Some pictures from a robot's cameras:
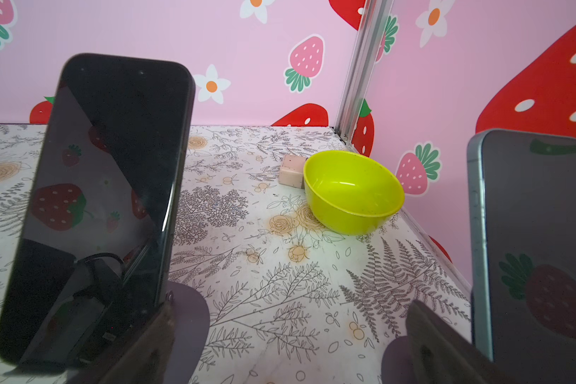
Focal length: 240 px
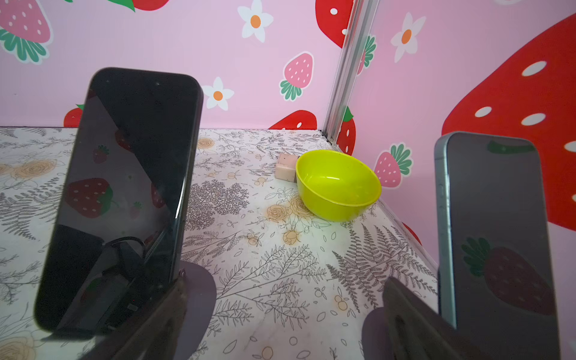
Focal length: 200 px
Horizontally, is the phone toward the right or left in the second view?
Left

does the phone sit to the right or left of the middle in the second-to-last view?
Left

